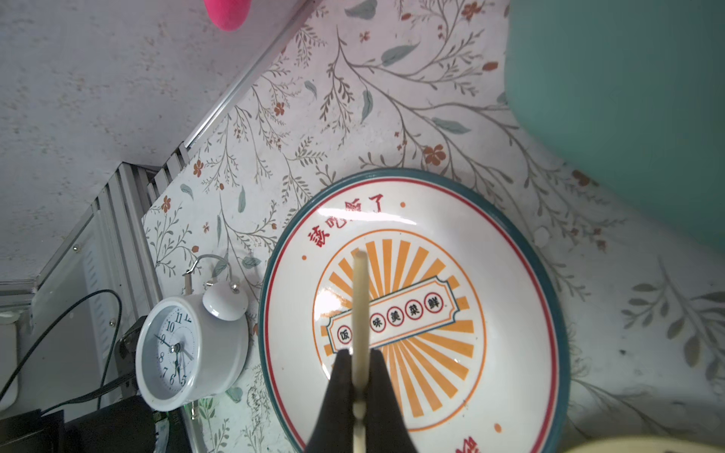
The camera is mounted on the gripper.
Estimate the real-world distance between point 312,30 and the white sunburst plate near 550,314. In centimetres, please.
30
Hey, which is nearer the camera, point 142,288 or the white sunburst plate near 550,314?
white sunburst plate near 550,314
camera to point 159,292 distance pls
In centimetres, please.
30
Camera distance of point 446,304 (centimetres)?
17
So how far is point 446,304 from point 142,288 (centimetres)?
35
